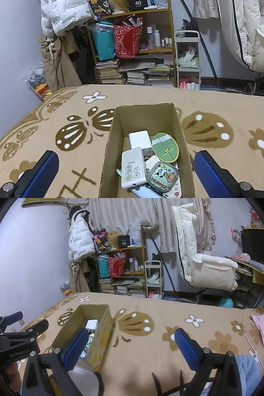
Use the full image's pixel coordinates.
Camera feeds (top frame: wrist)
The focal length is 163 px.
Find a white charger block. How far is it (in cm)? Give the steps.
Position in the image: (140, 140)
Opposite edges: (130, 146), (151, 142)
Size in pixels = sqrt((151 - 130)^2 + (146 - 142)^2) = 21 px
Actual size ≈ 5.1 cm
Depth = focal length * actual size / size in pixels = 163 * 5.1 / 21 = 39.6 cm
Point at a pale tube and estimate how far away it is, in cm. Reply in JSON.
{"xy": [150, 196], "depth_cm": 27.1}
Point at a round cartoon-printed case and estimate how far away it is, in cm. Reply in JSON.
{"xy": [162, 175], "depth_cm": 28.0}
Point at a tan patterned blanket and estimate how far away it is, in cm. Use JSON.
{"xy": [220, 102], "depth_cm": 52.0}
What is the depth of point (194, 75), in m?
1.33
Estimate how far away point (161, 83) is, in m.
1.34
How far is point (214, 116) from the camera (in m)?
0.46
